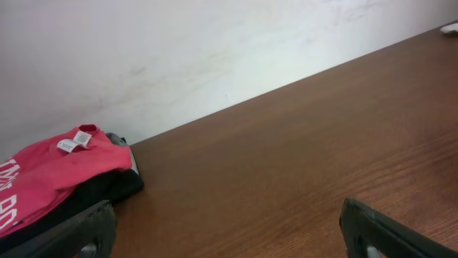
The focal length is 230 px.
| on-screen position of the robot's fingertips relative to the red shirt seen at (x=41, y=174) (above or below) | below |
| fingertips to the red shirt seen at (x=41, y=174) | 394 mm |
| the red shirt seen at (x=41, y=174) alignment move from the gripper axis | left 293 mm and down 148 mm |
